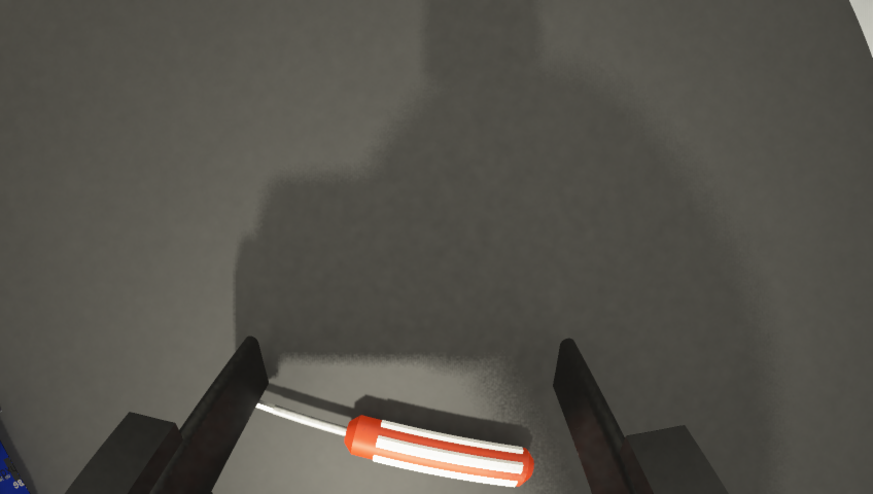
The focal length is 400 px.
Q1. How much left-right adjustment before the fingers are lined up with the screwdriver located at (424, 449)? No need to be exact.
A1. right 6 millimeters

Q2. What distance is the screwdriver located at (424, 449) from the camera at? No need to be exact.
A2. approx. 109 millimeters

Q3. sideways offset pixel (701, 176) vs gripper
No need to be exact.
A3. right 112 millimeters

